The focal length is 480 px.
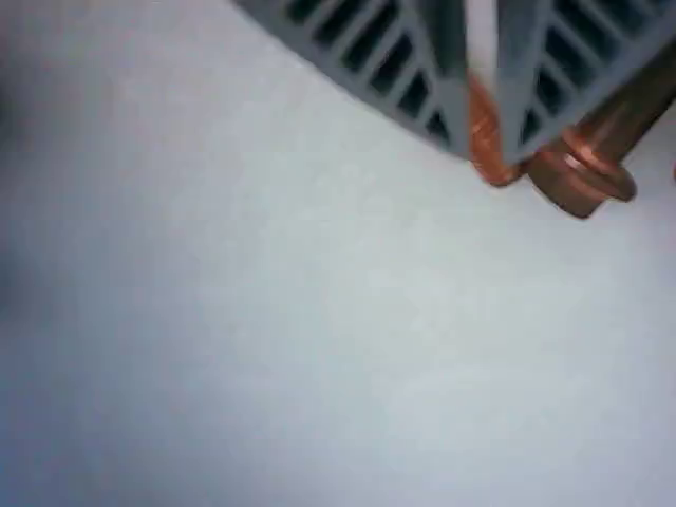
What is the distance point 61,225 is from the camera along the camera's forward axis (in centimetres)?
18.9

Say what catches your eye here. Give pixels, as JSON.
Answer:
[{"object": "copper bolt", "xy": [578, 177]}]

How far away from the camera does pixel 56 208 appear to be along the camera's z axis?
0.624 feet
